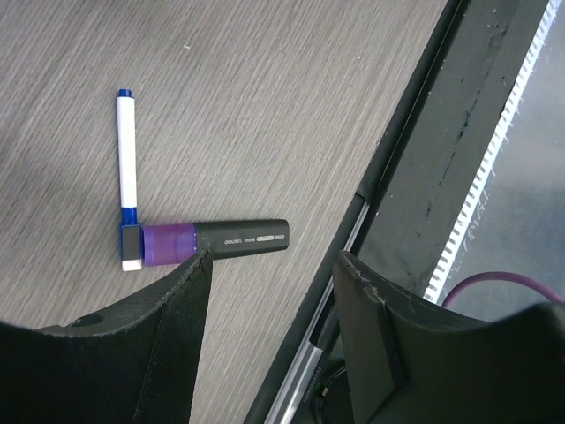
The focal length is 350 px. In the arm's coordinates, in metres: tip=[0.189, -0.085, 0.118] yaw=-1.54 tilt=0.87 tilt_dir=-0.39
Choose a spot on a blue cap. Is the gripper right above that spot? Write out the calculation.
Blue cap: pixel (122, 93)
Where the gripper would land: (215, 227)
Gap right in the image ≈ -0.053 m
Gap up in the image ≈ 0.085 m
Image right, in the arm's axes = (cos(yaw), sin(yaw)) = (cos(-1.54), sin(-1.54)) = (0.031, -1.000)
Image up, in the arm's axes = (-sin(yaw), cos(yaw)) = (1.000, 0.031)
Move = gap right × image right + gap up × image up = -0.053 × (0.031, -1.000) + 0.085 × (1.000, 0.031) = (0.083, 0.056) m
Goal = tip + move = (0.189, -0.085) + (0.083, 0.056) = (0.272, -0.029) m
Length of the move = √(0.083² + 0.056²) = 0.100 m
Lined up (within 0.02 m)? 0.100 ≥ 0.02, so no
